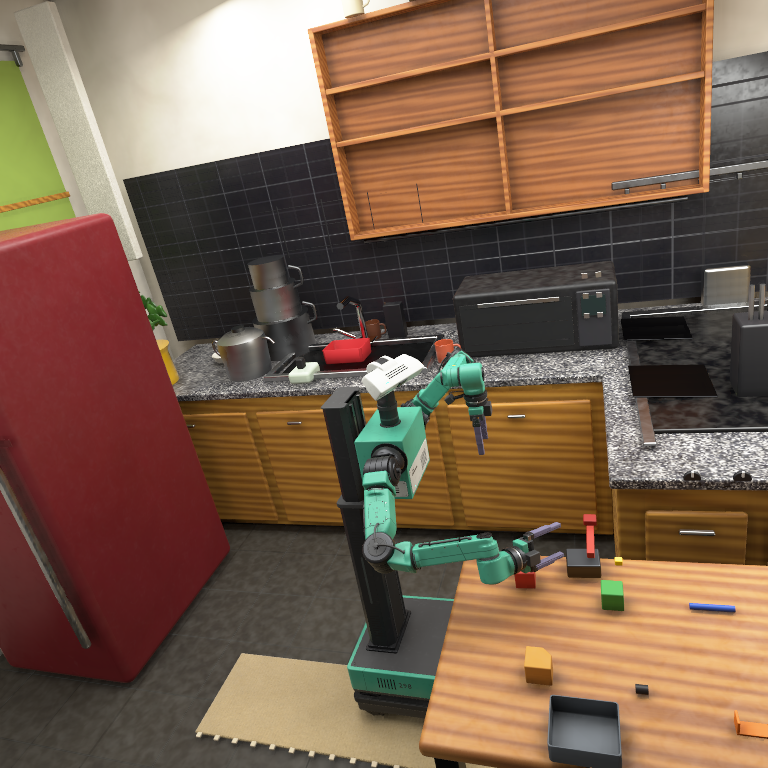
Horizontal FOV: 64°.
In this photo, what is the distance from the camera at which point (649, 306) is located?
127.63 inches

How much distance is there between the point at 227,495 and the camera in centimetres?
343.9

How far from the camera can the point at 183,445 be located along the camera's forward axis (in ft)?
9.94

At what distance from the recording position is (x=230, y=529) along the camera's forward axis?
3.60 metres

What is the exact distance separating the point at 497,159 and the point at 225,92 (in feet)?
5.14

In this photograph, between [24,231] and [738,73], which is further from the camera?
[738,73]

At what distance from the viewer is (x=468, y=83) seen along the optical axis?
115.63 inches

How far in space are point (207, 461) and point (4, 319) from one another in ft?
4.71

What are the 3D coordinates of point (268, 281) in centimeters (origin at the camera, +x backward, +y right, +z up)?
(-329.5, -62.6, 55.6)

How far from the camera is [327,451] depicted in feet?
10.17

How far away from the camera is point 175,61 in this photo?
338.3 cm

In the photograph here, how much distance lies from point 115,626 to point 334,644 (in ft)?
3.04

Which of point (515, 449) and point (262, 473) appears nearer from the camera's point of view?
point (515, 449)

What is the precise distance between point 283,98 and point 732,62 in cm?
216.6

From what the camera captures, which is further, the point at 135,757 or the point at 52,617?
the point at 52,617

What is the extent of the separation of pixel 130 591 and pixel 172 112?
8.614 ft

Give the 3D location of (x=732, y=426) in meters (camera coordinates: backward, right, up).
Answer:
(-1.973, 1.131, -0.138)

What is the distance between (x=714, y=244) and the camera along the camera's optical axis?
294.2 centimetres

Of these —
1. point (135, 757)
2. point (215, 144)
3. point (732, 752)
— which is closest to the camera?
point (732, 752)

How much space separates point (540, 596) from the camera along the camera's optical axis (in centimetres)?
164.7

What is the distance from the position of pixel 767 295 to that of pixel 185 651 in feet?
10.83

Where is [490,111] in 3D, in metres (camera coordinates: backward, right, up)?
(-2.963, 0.519, 1.328)

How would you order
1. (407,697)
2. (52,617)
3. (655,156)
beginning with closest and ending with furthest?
1. (407,697)
2. (52,617)
3. (655,156)
